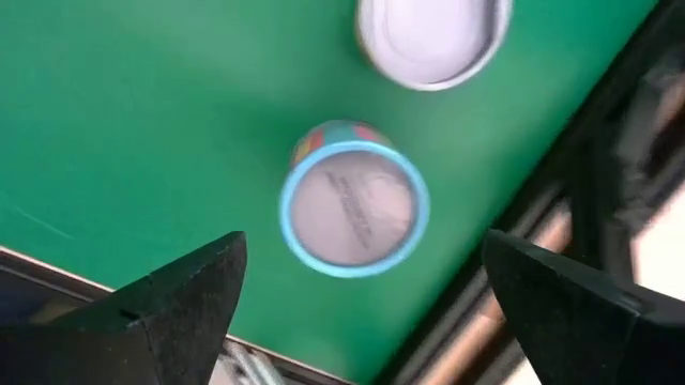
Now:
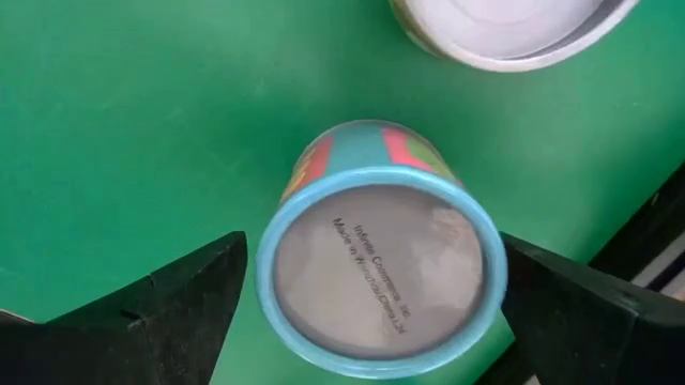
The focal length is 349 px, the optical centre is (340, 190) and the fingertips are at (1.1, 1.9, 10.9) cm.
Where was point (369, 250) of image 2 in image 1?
[347, 192]
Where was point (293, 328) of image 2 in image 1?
[301, 245]
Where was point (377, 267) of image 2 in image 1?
[351, 203]
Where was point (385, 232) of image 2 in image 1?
[356, 180]
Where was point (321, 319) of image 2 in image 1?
[318, 239]
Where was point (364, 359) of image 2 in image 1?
[343, 266]
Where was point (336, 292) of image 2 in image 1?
[327, 220]
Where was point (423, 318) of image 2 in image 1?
[380, 236]
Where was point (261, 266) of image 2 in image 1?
[282, 201]
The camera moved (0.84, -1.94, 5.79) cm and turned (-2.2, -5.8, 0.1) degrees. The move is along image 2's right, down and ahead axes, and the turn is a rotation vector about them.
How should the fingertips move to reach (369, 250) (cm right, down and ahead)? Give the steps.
Same point in image 1: (347, 192)
Lens distortion: small
With the camera's turn undone = (347, 192) rotated by (2.2, 5.8, -0.1) degrees = (383, 179)
Shift in y = 179 − 250 = -71 px
Pixels from centre = 179 − 190 = -11 px
Depth = (focal length × move down − pixels from centre × move ahead) / shift = (349 × (-1.94) − (-11) × 5.79) / (-71) = (-677.06 − (-63.69)) / (-71) = -613.37 / (-71) = 8.6 cm
Right of the camera = (x − centre x) × depth / focal length = (369 − 340) × 8.6 / 349 = 0.7 cm
Down from the camera = (y − centre y) × depth / focal length = (250 − 190) × 8.6 / 349 = 1.5 cm
From the fingertips = (right, down, depth) − fingertips = (0.7, 1.5, 8.6) − (1.1, 1.9, 10.9) = (-0.4, -0.4, -2.3) cm
Would the fingertips close on that exact spot? maybe
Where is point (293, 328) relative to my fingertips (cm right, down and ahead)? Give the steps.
Same point in image 1: (301, 245)
Lens distortion: small
With the camera's turn undone = (301, 245) rotated by (2.2, 5.8, -0.1) degrees = (337, 231)
Shift in y = 231 − 328 = -97 px
Pixels from centre = 231 − 190 = 41 px
Depth = (focal length × move down − pixels from centre × move ahead) / shift = (349 × (-1.94) − 41 × 5.79) / (-97) = (-677.06 − 237.39) / (-97) = -914.45 / (-97) = 9.4 cm
Right of the camera = (x − centre x) × depth / focal length = (293 − 340) × 9.4 / 349 = -1.3 cm
Down from the camera = (y − centre y) × depth / focal length = (328 − 190) × 9.4 / 349 = 3.7 cm
From the fingertips = (right, down, depth) − fingertips = (-1.3, 3.7, 9.4) − (1.1, 1.9, 10.9) = (-2.4, 1.8, -1.5) cm
Would the fingertips close on that exact spot? maybe
